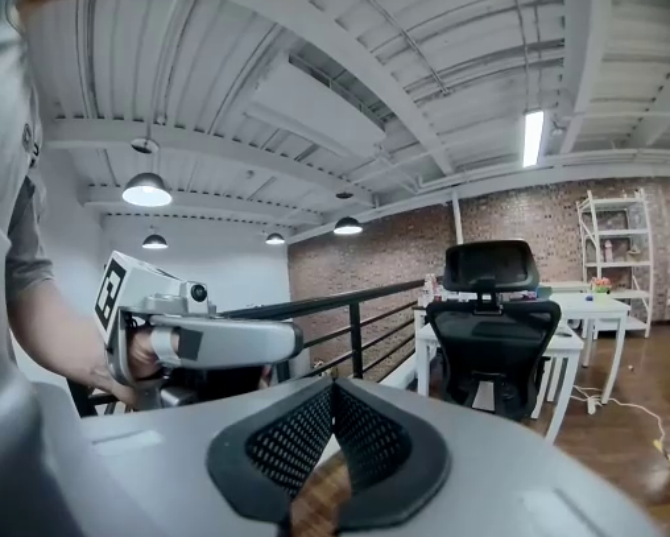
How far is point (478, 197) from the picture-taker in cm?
302.7

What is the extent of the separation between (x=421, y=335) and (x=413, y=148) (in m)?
2.926

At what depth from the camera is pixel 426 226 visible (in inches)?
149.99

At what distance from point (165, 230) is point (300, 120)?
15.853 ft

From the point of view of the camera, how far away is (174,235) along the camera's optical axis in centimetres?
447.8

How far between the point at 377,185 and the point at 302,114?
2755 mm

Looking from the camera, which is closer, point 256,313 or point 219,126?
point 256,313

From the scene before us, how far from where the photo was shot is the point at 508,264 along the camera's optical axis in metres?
0.533

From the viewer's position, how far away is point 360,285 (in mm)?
4938

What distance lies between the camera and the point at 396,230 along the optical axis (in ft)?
14.001

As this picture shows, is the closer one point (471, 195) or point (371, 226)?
point (471, 195)

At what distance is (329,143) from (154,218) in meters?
4.947

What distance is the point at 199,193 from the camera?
3542mm

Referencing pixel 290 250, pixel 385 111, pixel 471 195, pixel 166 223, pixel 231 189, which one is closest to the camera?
pixel 385 111

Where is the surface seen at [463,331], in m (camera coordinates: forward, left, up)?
(0.691, -0.515, -0.247)

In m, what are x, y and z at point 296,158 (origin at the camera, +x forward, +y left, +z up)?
(2.959, 0.614, 1.745)

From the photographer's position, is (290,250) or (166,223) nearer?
(166,223)

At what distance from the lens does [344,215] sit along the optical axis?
5.336 meters

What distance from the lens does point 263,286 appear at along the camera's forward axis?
6.256 metres

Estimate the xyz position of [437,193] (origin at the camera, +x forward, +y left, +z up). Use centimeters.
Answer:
(346.5, -193.2, 145.3)

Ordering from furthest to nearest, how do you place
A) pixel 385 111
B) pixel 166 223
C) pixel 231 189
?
pixel 166 223
pixel 231 189
pixel 385 111

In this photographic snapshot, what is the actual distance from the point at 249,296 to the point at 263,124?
4.991 m

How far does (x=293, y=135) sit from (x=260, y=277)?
473.1 cm
